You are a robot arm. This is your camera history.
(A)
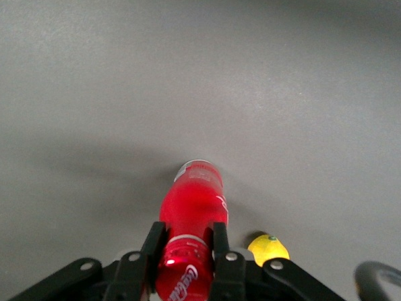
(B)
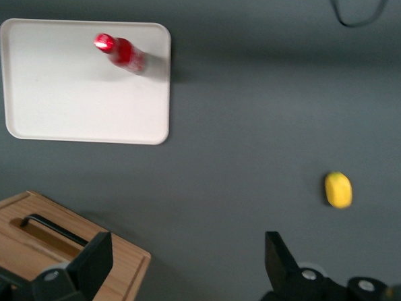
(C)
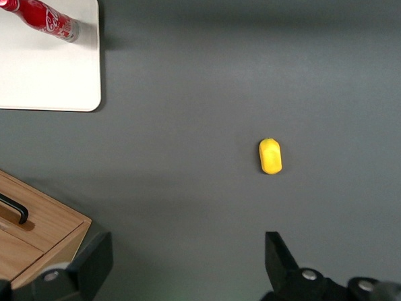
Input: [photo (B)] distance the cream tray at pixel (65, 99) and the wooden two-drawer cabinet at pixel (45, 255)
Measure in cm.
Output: 33.3 centimetres.
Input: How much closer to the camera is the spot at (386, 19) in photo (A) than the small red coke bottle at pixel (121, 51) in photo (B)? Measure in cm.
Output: 16.4 centimetres.
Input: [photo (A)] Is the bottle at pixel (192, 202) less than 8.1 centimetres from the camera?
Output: No.
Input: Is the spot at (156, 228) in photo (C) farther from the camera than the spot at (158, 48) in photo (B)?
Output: Yes.
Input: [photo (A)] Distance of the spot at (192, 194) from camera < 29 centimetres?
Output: Yes.
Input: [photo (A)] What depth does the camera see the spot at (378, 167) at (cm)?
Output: 29.3 centimetres.
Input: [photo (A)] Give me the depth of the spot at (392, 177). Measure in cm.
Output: 29.5 centimetres.
